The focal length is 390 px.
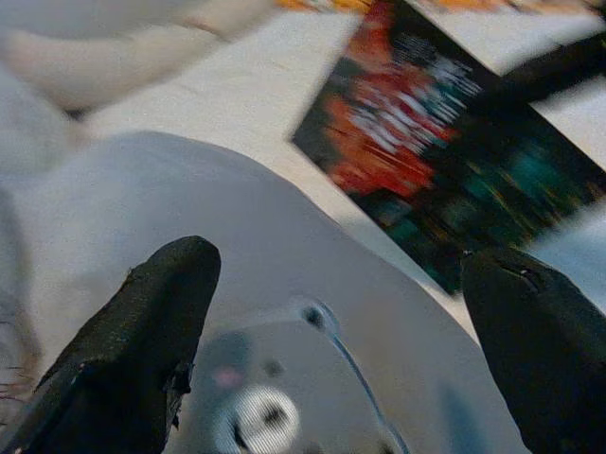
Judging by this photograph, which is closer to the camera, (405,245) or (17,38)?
(405,245)

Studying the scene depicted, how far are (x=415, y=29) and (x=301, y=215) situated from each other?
145 mm

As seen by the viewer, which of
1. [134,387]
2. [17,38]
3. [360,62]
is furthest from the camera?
[17,38]

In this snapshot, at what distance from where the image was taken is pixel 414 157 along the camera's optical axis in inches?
11.52

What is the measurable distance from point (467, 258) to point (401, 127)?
0.205 metres

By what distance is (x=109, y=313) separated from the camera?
0.067 m

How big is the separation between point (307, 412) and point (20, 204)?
330mm

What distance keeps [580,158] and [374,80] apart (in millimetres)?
145

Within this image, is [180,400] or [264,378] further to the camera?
[264,378]

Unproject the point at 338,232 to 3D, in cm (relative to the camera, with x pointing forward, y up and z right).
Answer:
(26.4, -0.2, 2.2)

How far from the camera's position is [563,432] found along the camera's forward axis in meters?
0.066

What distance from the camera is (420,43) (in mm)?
258

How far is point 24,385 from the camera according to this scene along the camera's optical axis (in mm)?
204

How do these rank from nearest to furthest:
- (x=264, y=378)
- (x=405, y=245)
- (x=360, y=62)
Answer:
(x=264, y=378) < (x=360, y=62) < (x=405, y=245)

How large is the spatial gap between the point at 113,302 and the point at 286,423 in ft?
0.248

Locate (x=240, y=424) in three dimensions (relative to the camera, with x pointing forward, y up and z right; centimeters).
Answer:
(11.9, -6.0, -2.0)

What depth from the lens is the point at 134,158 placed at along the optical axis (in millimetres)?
290

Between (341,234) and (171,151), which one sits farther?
(171,151)

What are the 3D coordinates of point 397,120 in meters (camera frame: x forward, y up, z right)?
(0.288, 0.081, 0.068)

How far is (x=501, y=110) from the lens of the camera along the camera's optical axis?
25.0 cm

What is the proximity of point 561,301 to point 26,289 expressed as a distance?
307 mm

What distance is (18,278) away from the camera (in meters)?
0.264

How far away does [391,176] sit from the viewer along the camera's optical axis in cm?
30.7
